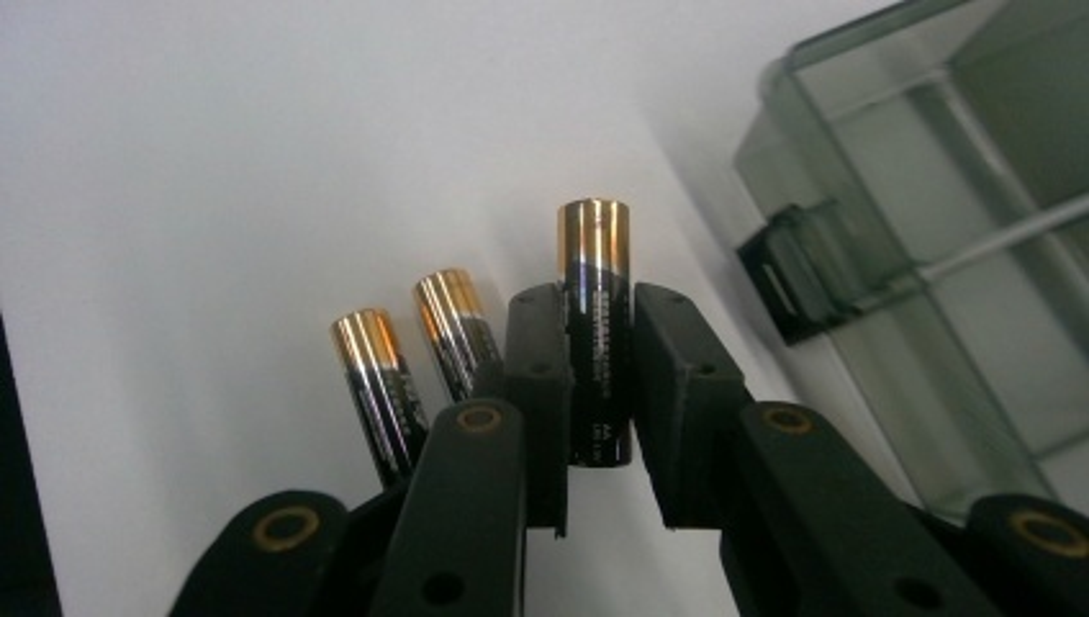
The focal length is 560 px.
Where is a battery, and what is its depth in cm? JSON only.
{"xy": [365, 340], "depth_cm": 12.7}
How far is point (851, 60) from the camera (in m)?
0.117
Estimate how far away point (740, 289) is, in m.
0.138
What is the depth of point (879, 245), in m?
0.098
